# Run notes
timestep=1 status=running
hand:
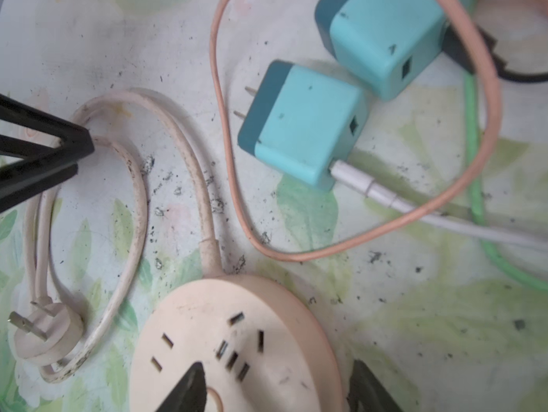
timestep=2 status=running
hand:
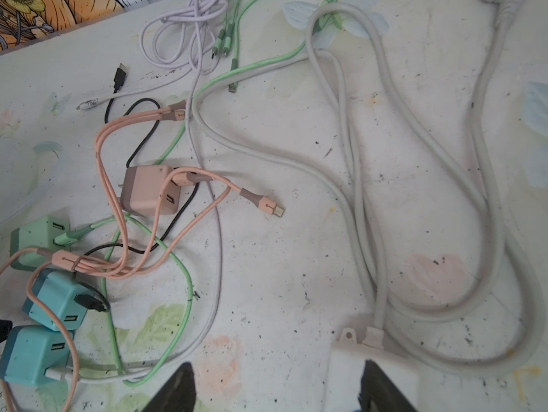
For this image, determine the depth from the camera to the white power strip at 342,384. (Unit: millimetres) ~148mm.
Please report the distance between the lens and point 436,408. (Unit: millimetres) ~154mm.
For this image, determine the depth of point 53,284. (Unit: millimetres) ~234mm.
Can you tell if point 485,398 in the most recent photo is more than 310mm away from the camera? No.
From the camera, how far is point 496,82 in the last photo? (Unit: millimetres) ~215mm.
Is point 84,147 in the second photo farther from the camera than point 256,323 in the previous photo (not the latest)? Yes.
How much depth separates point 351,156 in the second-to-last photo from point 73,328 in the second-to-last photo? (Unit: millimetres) ~55mm.
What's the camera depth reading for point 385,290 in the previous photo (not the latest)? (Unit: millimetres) ~109mm.
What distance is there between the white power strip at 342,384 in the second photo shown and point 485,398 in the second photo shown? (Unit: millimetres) ~90mm.
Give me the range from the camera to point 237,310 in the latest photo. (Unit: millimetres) ~209mm.
